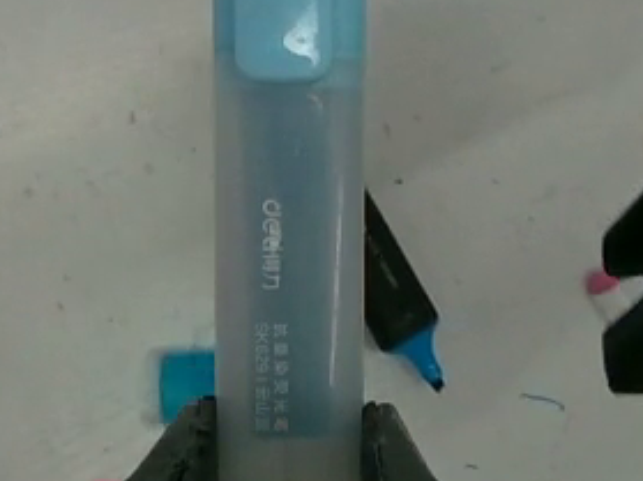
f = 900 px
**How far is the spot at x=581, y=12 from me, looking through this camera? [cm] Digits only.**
40.4

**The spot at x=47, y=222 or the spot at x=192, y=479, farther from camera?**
spot at x=47, y=222

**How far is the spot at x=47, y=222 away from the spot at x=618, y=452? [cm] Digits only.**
26.7

